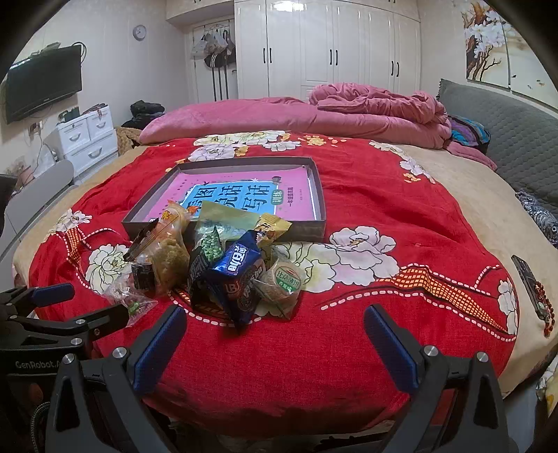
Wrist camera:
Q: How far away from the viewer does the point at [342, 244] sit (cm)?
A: 25.8 cm.
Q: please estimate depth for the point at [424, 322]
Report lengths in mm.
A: 172 mm.
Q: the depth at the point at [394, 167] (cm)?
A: 43.5 cm.
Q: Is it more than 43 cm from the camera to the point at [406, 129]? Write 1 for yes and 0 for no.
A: 1
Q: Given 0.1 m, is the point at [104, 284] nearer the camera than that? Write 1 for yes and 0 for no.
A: 0
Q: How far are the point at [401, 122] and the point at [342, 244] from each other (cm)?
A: 83.4 cm.
